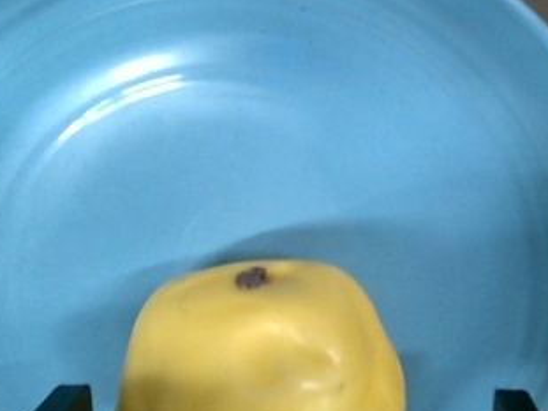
Comparing how far point x=348, y=337 and point x=416, y=191 are from the camera, the farther is point x=416, y=191.
Between point x=265, y=328 and point x=393, y=177, the one lying at greater depth is point x=393, y=177.
Looking through the camera, point x=29, y=29 is about 151 millimeters away.
Measured point to point, point x=348, y=337 and point x=416, y=191 are 43 millimeters apart.
The camera is separated from point x=14, y=168 by 166 millimeters.
